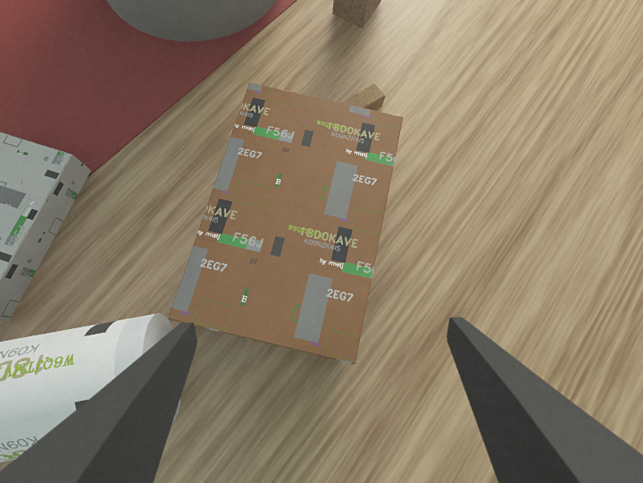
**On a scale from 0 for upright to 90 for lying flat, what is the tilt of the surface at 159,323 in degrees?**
0°

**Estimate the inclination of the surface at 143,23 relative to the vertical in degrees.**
6°

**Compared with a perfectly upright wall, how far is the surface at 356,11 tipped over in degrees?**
0°

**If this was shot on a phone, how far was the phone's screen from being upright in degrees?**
73°

